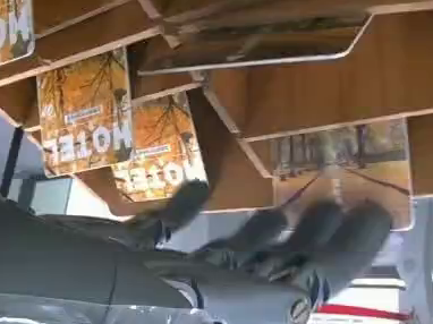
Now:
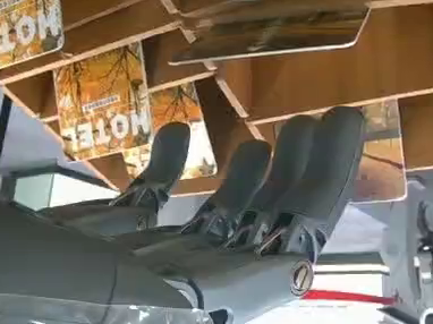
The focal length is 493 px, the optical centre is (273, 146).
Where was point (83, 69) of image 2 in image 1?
[66, 77]
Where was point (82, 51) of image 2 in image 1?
[60, 57]
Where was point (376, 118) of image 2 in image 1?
[382, 138]
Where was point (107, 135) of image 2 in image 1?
[88, 148]
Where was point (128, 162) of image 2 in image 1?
[117, 176]
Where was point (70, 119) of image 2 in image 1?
[52, 130]
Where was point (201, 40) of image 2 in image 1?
[183, 47]
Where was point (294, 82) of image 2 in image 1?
[290, 95]
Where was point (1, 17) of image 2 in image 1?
out of view
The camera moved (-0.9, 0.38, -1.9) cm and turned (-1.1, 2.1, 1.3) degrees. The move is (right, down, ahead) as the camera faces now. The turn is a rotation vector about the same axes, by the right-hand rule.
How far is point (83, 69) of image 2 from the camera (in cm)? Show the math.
In image 1: (66, 77)
Lens distortion: small
Corrected for the turn = (66, 77) rotated by (1.1, -2.1, -1.3) degrees = (42, 71)
Parallax in x = 42 - 83 = -41 px
Pixels from centre = 42 - 273 = -231 px
Depth = (focal length * move right - pixels from centre * move ahead) / parallax = (493 * (-0.9) - (-231) * (-1.9)) / (-41) = (-443.7 - 438.9) / (-41) = -882.6 / (-41) = 21.5 cm
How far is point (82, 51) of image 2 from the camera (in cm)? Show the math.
In image 1: (60, 57)
Lens distortion: small
Corrected for the turn = (60, 57) rotated by (1.1, -2.1, -1.3) degrees = (35, 51)
Parallax in x = 35 - 82 = -47 px
Pixels from centre = 35 - 273 = -238 px
Depth = (focal length * move right - pixels from centre * move ahead) / parallax = (493 * (-0.9) - (-238) * (-1.9)) / (-47) = (-443.7 - 452.2) / (-47) = -895.9 / (-47) = 19.1 cm
